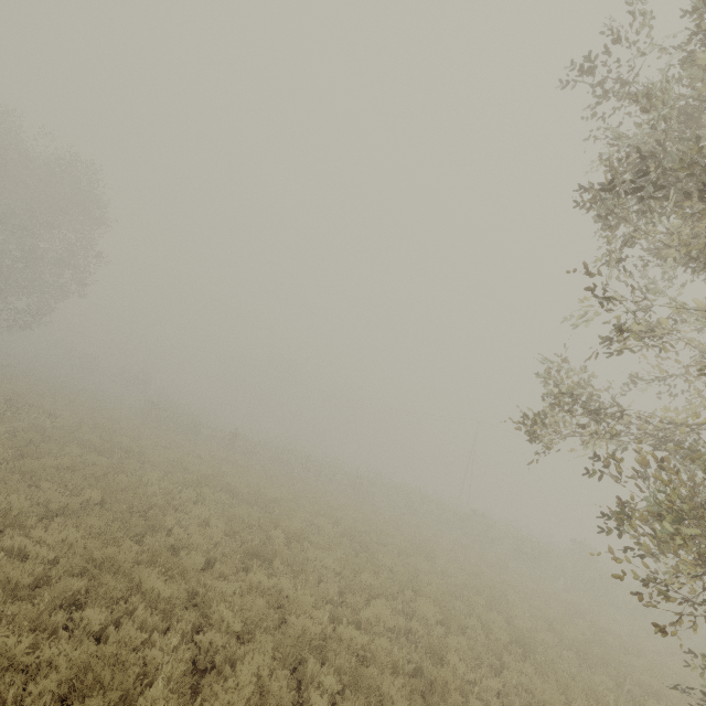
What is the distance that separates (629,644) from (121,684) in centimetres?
1636

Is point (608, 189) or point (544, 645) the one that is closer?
point (608, 189)

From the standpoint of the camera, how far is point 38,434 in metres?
12.8

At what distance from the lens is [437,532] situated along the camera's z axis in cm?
2083

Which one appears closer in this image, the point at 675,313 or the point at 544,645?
the point at 675,313

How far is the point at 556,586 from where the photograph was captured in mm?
18500

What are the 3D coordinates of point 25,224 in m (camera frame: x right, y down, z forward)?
(-22.53, -8.85, 24.31)

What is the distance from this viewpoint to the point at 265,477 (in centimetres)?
2002

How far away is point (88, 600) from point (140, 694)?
173 cm

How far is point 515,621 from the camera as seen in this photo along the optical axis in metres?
10.8

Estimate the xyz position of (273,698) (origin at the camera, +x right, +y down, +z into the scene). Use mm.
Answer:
(-1074, 4646, 4742)

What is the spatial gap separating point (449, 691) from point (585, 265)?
768cm

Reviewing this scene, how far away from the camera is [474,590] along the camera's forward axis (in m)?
12.8

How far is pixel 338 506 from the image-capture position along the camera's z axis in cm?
1919

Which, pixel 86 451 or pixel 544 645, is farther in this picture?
pixel 86 451

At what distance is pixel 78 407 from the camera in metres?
20.9

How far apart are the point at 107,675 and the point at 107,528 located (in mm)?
4533

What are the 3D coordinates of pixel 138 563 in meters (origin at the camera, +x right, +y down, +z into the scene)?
(-4.50, 4.40, 7.40)

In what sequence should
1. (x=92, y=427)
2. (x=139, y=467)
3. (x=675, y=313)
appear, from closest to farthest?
(x=675, y=313) → (x=139, y=467) → (x=92, y=427)

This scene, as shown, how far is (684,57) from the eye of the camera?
434cm

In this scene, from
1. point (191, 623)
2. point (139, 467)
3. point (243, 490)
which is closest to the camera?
point (191, 623)

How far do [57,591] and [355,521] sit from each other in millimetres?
13469
